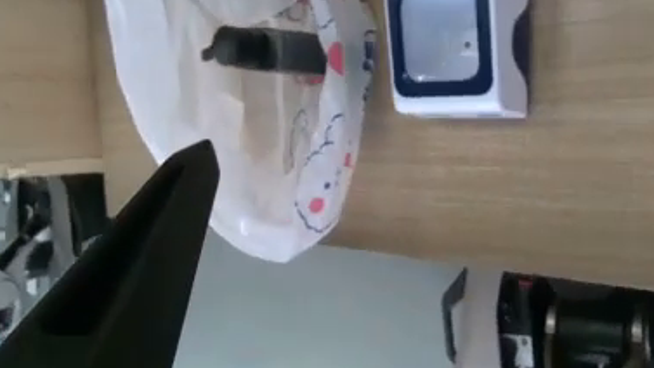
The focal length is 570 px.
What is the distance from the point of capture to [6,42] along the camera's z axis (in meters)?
0.783

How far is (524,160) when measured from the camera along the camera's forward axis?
0.416 meters

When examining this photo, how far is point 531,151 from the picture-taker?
413 millimetres

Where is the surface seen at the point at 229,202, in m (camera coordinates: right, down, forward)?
(-0.091, 0.018, 0.560)

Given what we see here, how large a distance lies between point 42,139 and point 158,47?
38.8 centimetres

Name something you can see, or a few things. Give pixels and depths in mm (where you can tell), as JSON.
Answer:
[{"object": "scanner", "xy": [457, 39]}, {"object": "pump bottle", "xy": [264, 49], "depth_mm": 484}]

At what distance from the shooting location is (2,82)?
0.789 meters

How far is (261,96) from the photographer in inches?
24.20

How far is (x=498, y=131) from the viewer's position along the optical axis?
43.0cm

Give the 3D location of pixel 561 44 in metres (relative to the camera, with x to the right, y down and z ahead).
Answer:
(0.169, -0.101, 0.392)

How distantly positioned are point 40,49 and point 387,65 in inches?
21.28

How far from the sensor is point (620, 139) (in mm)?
368

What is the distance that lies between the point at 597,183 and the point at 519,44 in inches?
4.53

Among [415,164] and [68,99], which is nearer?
[415,164]

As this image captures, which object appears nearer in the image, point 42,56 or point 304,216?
point 304,216

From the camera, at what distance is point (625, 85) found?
0.364m

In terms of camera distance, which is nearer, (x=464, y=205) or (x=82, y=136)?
(x=464, y=205)

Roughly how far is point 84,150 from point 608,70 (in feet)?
2.450
